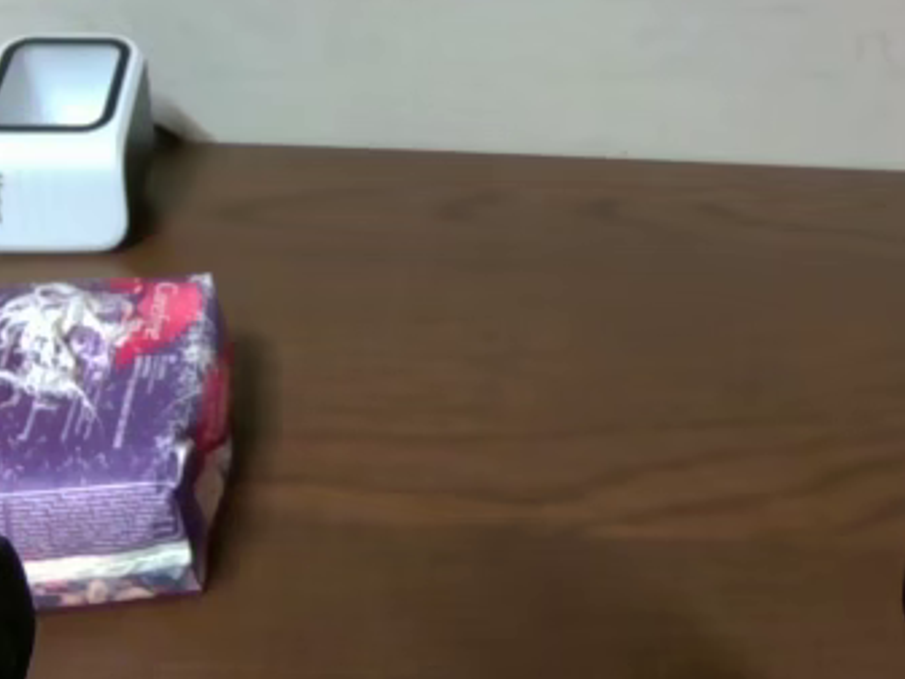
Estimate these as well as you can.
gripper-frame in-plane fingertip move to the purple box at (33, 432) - 0.13 m left, then 0.08 m down
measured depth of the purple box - 0.27 m
